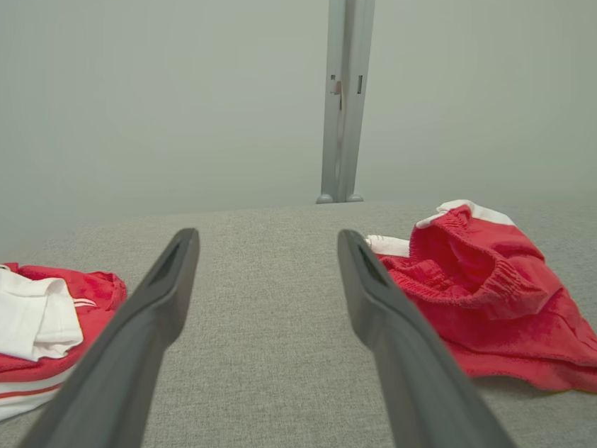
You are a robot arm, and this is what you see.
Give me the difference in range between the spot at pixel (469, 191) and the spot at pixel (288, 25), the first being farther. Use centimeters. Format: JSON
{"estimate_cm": 21.2}

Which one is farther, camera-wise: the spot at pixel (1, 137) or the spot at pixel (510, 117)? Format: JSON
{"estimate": "spot at pixel (510, 117)"}

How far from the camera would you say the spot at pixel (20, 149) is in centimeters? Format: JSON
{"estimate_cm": 64.7}

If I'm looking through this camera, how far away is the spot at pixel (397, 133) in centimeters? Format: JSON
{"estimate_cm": 76.4}

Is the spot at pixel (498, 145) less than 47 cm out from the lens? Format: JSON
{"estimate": false}

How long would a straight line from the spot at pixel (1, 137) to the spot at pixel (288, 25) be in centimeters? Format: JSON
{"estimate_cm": 61.2}

